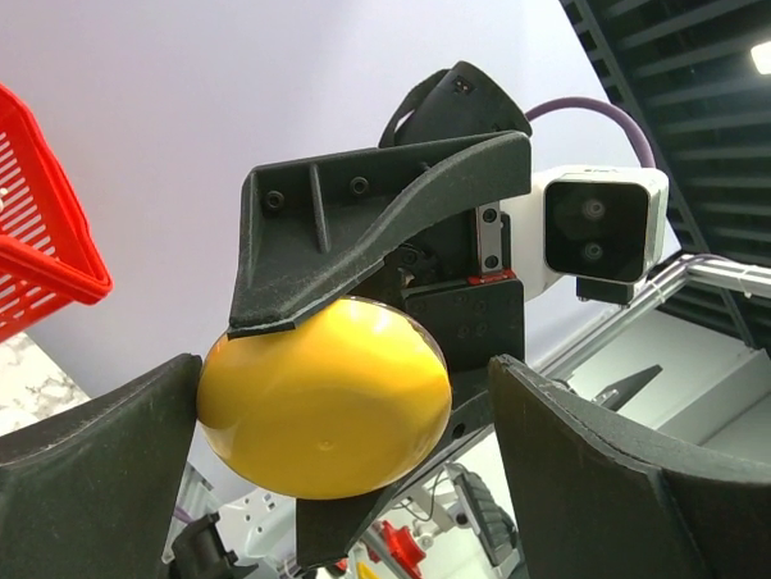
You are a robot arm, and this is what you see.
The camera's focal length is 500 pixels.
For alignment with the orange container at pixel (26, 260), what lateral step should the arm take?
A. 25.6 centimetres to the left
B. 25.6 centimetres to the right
A.
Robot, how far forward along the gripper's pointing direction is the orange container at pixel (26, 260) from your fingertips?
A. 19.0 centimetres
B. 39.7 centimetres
A.
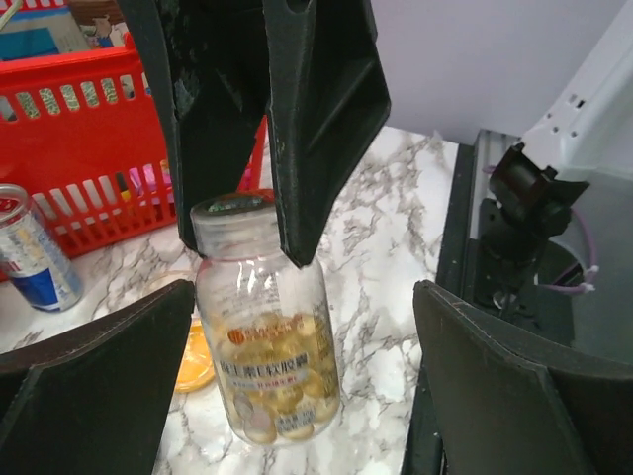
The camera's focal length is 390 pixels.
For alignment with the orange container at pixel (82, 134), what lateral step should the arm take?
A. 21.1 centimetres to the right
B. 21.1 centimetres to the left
B.
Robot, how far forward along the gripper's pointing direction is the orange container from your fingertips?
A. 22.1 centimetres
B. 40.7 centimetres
A.
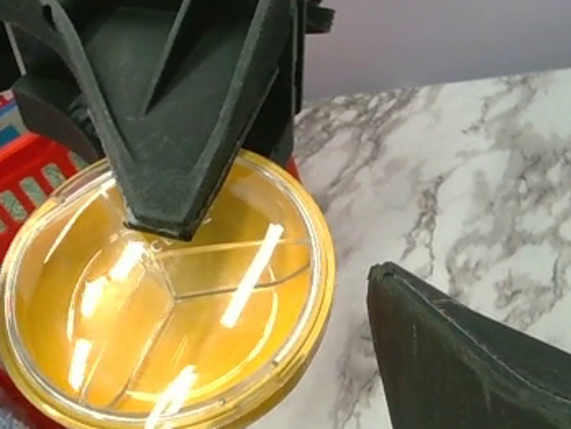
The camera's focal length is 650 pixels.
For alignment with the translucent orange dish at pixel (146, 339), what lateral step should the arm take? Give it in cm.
0.7 centimetres to the left
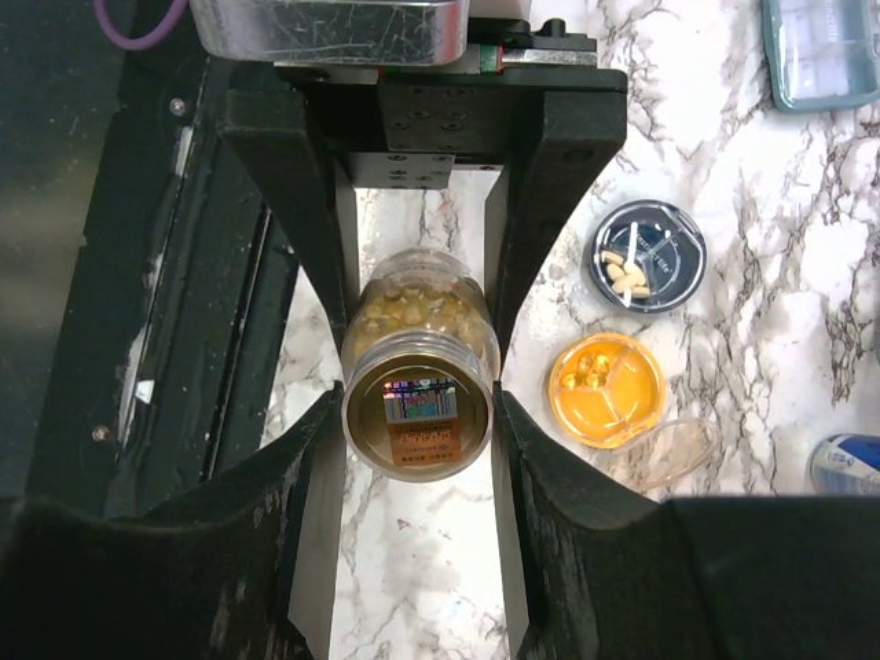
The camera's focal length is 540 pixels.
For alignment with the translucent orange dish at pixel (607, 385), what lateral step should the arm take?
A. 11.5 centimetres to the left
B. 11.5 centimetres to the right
B.
